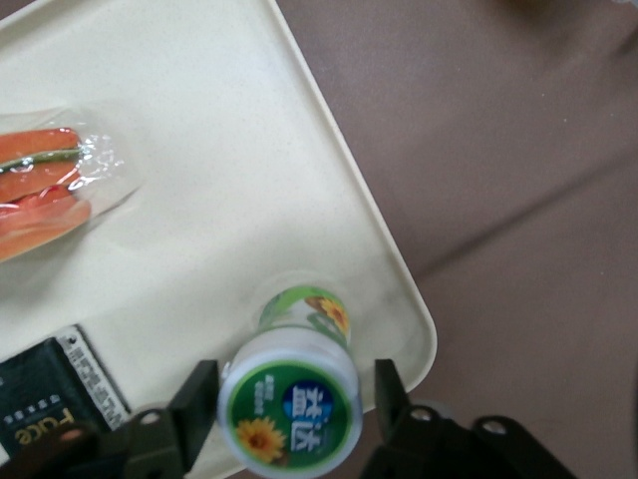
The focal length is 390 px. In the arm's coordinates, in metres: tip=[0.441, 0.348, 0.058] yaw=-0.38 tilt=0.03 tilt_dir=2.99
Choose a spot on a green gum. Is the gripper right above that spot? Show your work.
Green gum: at (295, 397)
Where the gripper would land: (299, 372)
Error right in the image: about 0.001 m
Error up in the image: about 0.000 m
Image right, in the arm's axes = (cos(yaw), sin(yaw)) = (cos(-0.38), sin(-0.38)) = (0.929, -0.371)
Image up, in the arm's axes = (-sin(yaw), cos(yaw)) = (0.371, 0.929)
Move = error right * image right + error up * image up = 0.001 * (0.929, -0.371) + 0.000 * (0.371, 0.929) = (0.001, 0.000) m
New position = tip + move = (0.441, 0.348) + (0.001, 0.000) = (0.442, 0.348) m
Distance to move = sqrt(0.001^2 + 0.000^2) = 0.001 m
Lined up (within 0.02 m)? 0.001 < 0.02, so yes
